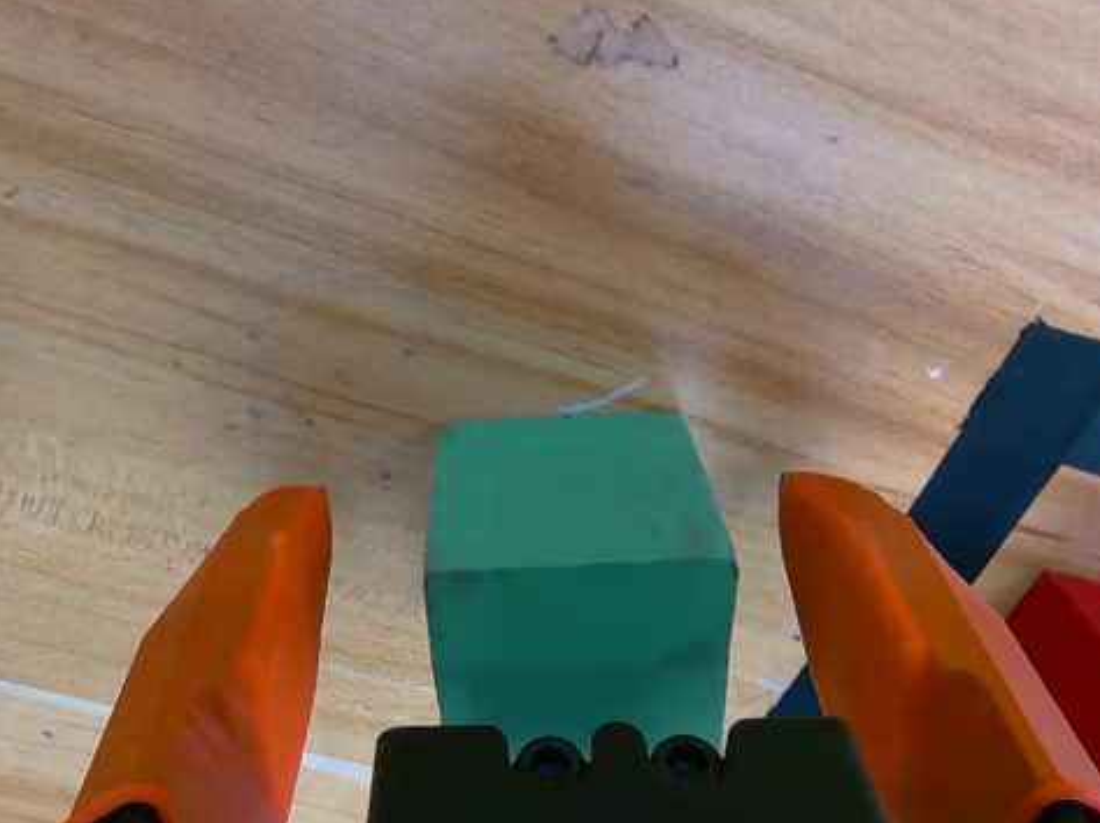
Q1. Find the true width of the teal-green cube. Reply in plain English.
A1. I'd put it at 1.5 in.

